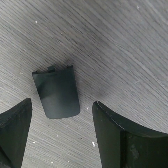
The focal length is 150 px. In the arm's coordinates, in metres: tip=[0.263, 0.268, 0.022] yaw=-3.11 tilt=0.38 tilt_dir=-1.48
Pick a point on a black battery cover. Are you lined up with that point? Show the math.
Black battery cover: at (57, 92)
Where the gripper would land: (61, 99)
Error right in the image ≈ -0.004 m
Error up in the image ≈ 0.008 m
Image right, in the arm's axes = (cos(yaw), sin(yaw)) = (cos(-3.11), sin(-3.11)) = (-1.000, -0.032)
Image up, in the arm's axes = (-sin(yaw), cos(yaw)) = (0.032, -1.000)
Move = error right × image right + error up × image up = -0.004 × (-1.000, -0.032) + 0.008 × (0.032, -1.000) = (0.004, -0.008) m
Target = tip + move = (0.263, 0.268) + (0.004, -0.008) = (0.267, 0.260) m
Length of the move = √(0.004² + (-0.008)²) = 0.009 m
Lined up (within 0.02 m)? 0.009 < 0.02, so yes
